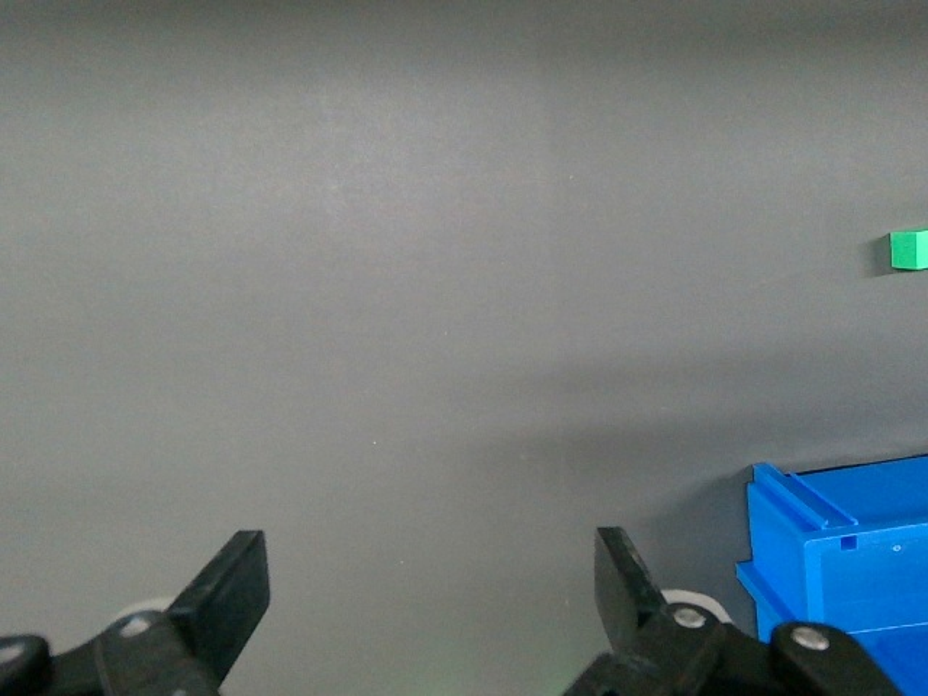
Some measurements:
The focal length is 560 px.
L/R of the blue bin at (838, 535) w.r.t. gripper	right
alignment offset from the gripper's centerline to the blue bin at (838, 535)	right by 12.2in; down by 4.3in
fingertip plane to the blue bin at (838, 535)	11.0in
